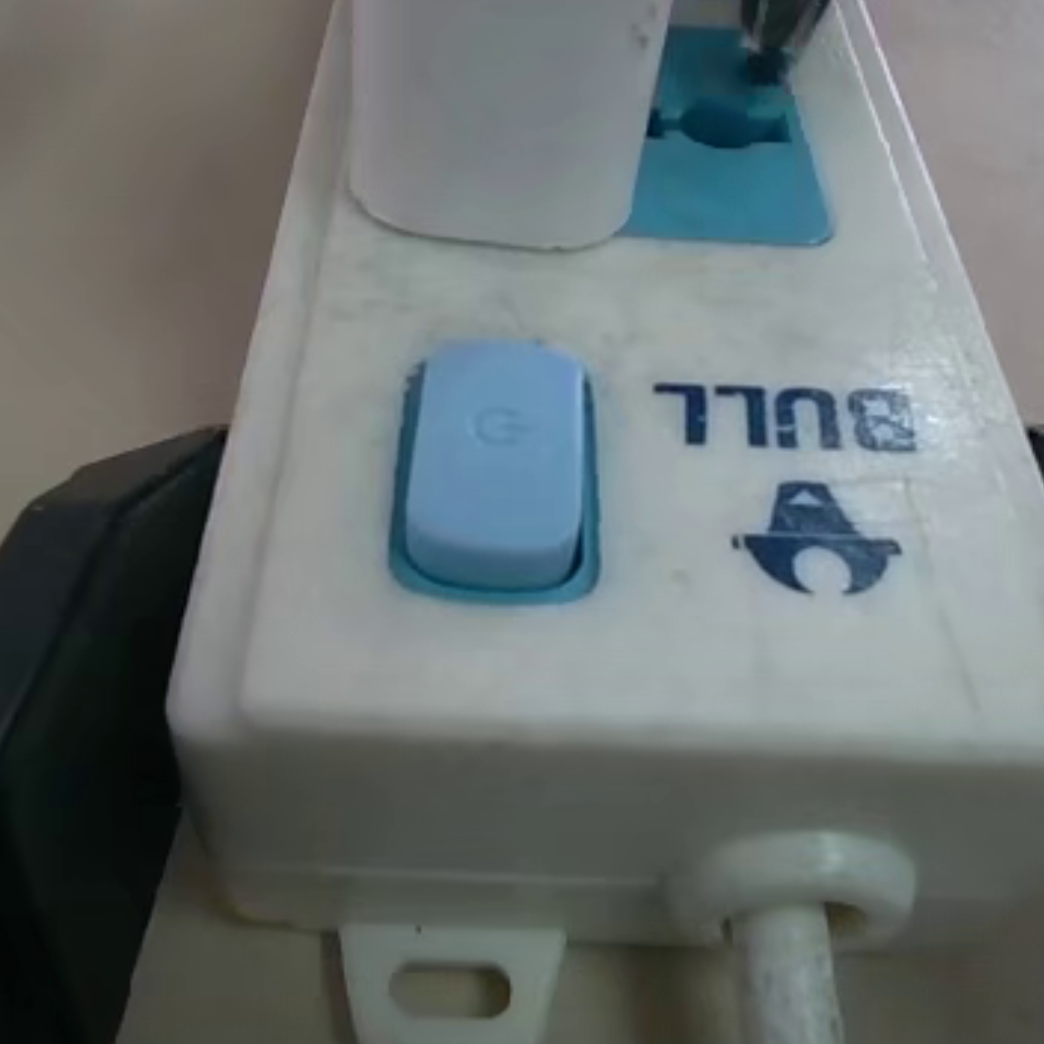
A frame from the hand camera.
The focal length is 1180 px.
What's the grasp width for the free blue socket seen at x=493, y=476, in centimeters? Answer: Approx. 1 cm
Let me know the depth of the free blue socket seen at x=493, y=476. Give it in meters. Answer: Approx. 0.07 m
